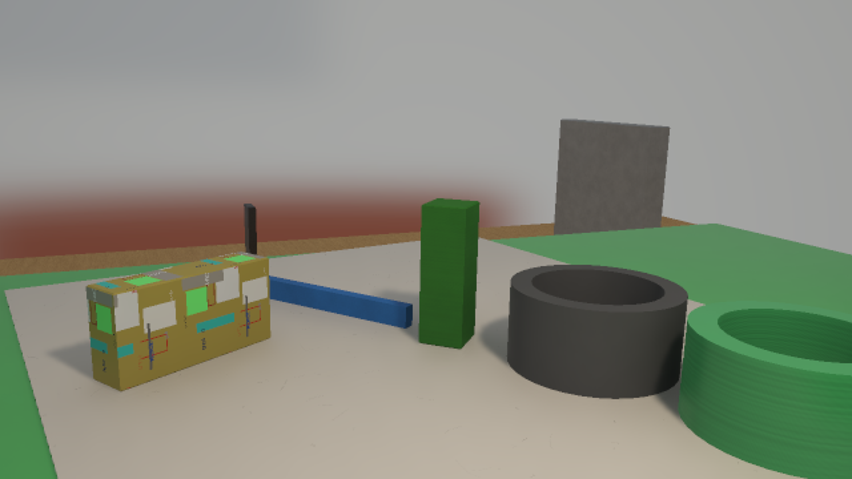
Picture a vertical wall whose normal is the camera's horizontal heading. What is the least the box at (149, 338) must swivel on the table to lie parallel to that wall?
55 deg

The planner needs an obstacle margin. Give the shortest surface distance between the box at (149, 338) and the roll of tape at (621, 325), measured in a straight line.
15.0cm

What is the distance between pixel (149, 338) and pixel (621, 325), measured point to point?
24.9cm

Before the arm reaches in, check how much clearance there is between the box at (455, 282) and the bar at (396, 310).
1.7cm

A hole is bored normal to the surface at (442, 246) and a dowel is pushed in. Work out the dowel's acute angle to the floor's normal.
90 deg

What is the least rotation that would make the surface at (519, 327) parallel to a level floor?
90 deg

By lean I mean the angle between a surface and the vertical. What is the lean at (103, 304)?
0 deg

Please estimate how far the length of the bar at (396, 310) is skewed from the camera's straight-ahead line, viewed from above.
60 deg

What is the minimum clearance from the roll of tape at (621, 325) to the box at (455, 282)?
2.8cm

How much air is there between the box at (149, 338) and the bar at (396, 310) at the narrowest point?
6.2cm

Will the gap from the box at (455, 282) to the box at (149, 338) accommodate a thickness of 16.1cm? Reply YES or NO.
NO

